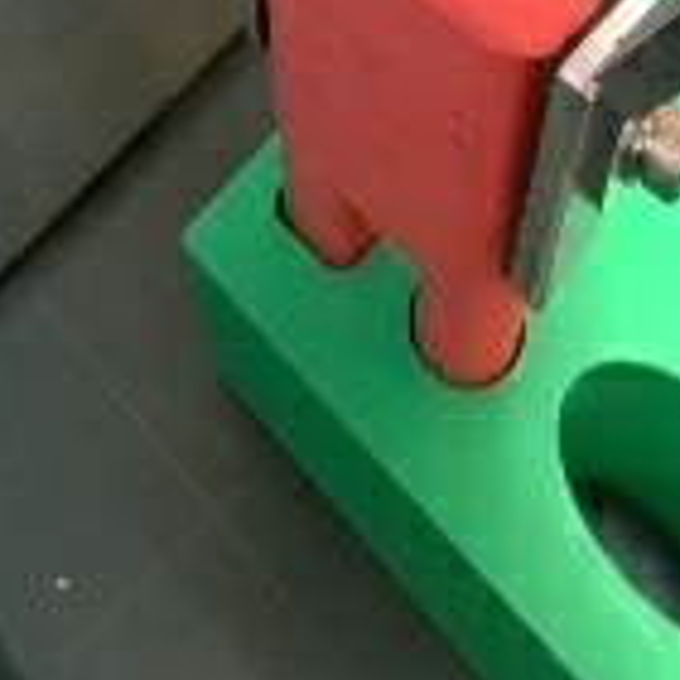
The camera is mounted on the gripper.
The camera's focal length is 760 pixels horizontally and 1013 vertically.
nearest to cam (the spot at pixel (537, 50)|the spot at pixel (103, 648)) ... the spot at pixel (537, 50)
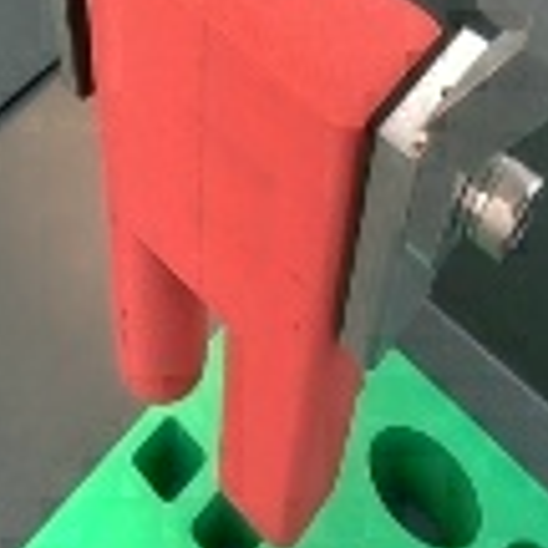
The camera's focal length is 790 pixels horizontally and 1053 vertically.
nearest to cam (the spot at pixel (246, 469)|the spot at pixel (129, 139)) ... the spot at pixel (129, 139)
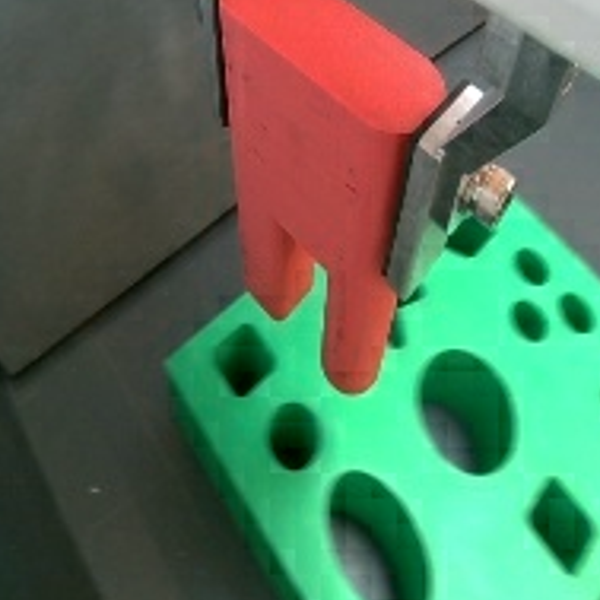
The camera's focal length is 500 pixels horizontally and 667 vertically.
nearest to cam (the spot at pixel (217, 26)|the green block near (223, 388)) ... the spot at pixel (217, 26)
